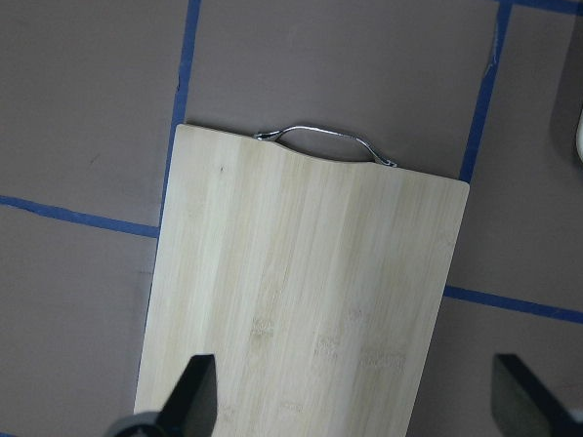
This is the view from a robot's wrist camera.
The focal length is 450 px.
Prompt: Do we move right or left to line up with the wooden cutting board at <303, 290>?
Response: Left

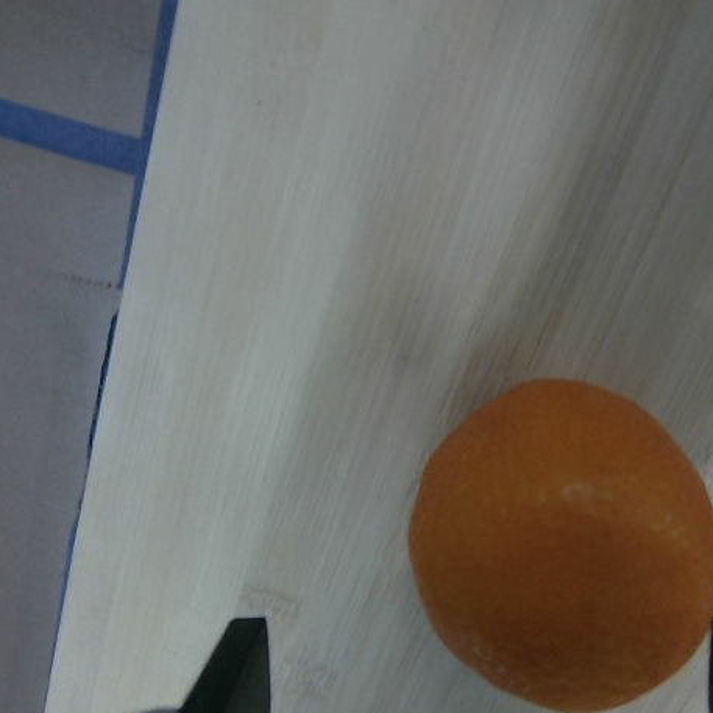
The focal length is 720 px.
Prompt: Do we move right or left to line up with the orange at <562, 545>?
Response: Right

